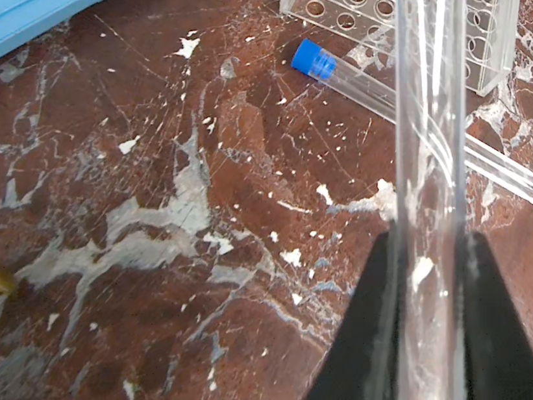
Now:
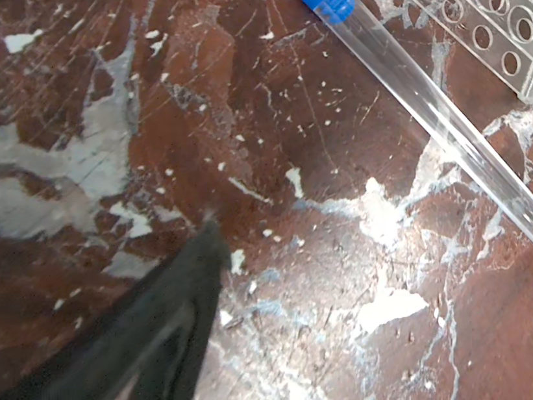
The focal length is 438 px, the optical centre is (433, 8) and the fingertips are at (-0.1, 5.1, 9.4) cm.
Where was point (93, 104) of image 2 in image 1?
[179, 173]
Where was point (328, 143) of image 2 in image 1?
[342, 162]
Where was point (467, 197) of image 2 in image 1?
[459, 177]
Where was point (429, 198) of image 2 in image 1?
[427, 184]
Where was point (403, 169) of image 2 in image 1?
[404, 168]
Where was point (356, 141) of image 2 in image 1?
[362, 156]
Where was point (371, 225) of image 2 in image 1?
[388, 213]
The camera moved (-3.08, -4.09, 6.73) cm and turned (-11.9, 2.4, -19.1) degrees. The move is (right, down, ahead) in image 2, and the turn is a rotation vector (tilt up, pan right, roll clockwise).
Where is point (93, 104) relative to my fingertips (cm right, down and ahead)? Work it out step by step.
Same point in image 1: (179, 173)
Lens distortion: small, but non-square pixels can throw off triangulation
Estimated depth ≈ 13.1 cm
Right of the camera ≈ -10.2 cm
Down from the camera ≈ 2.7 cm
From the fingertips = (right, down, depth) - fingertips = (-10.2, 2.7, 13.1) - (-0.1, 5.1, 9.4) = (-10.1, -2.4, 3.7) cm
Is that point where the fingertips would close? no
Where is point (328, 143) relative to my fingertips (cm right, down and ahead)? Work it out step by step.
Same point in image 1: (342, 162)
Lens distortion: small
With the camera's turn undone = (342, 162) rotated by (11.9, -2.4, 19.1) degrees = (298, 29)
Parallax in y = 29 - 143 = -114 px
Pixels from centre = 29 - 8 = 21 px
Depth = (focal length · move down - pixels from centre · move ahead) / parallax = (438 · (-4.09) - 21 · 6.73) / (-114) = (-1791.42 - 141.33) / (-114) = -1932.75 / (-114) = 17.0 cm
Right of the camera ≈ -4.0 cm
Down from the camera ≈ 4.9 cm
From the fingertips = (right, down, depth) - fingertips = (-4.0, 4.9, 17.0) - (-0.1, 5.1, 9.4) = (-3.9, -0.2, 7.6) cm
Is that point where the fingertips would close? no
